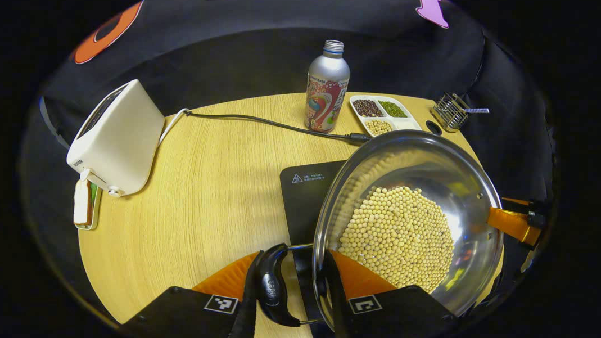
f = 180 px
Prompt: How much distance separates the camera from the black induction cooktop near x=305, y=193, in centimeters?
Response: 22.9 cm.

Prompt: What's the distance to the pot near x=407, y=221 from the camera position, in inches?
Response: That's 7.0 in.

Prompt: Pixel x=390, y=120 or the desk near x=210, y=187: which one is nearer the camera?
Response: The desk near x=210, y=187.

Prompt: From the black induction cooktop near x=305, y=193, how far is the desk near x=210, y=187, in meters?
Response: 0.147 m

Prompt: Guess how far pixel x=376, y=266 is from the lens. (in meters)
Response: Roughly 0.151 m from the viewpoint.

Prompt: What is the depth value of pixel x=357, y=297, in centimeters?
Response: 6.4 cm, roughly.

